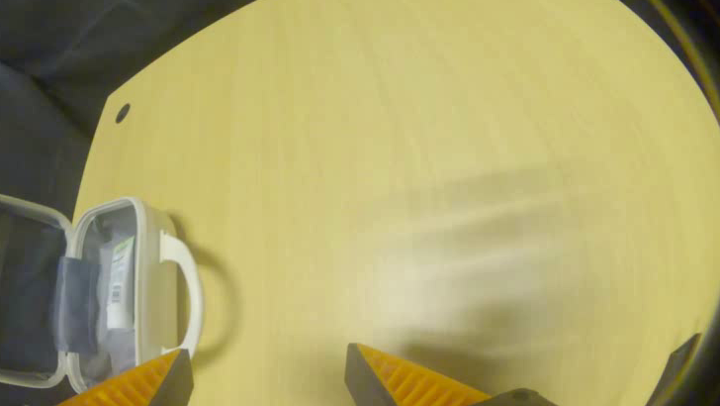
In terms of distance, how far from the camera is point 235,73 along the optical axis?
0.411 metres

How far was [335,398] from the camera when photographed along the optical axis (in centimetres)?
21.6

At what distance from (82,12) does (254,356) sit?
38.68 inches

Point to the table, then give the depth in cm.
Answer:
(421, 151), 27.3 cm

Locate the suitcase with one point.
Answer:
[45,288]

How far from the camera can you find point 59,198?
838mm

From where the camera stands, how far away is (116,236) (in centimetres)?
36.2

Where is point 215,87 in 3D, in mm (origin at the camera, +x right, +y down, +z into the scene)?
(-206, -204, 418)

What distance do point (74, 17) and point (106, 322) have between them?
89.2cm

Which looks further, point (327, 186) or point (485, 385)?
point (327, 186)

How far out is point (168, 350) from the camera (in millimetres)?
255

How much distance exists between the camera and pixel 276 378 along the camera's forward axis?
0.780 ft

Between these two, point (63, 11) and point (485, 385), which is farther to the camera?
point (63, 11)

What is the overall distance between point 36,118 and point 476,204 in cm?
124.9

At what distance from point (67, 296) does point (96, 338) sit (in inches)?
3.23

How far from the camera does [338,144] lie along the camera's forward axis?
304 mm

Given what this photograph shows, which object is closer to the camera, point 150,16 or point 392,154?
point 392,154

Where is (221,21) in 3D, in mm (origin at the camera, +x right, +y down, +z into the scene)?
(-246, -430, 509)

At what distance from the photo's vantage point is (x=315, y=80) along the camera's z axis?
347 millimetres
